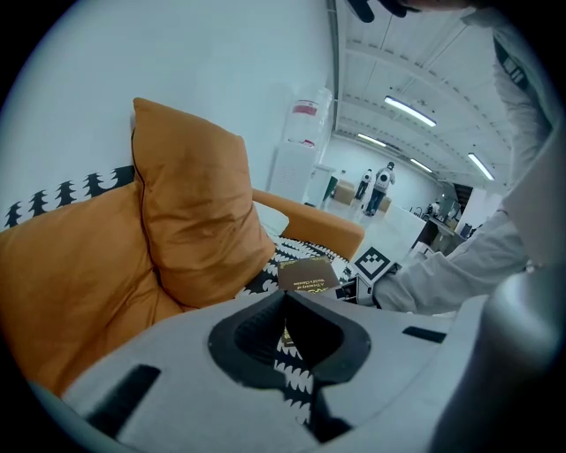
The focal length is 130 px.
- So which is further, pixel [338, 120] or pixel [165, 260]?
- Pixel [338, 120]
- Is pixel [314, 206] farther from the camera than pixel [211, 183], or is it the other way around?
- Pixel [314, 206]
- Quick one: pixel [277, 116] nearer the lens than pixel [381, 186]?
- Yes
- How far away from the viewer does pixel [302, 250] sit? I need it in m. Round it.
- 0.57 m
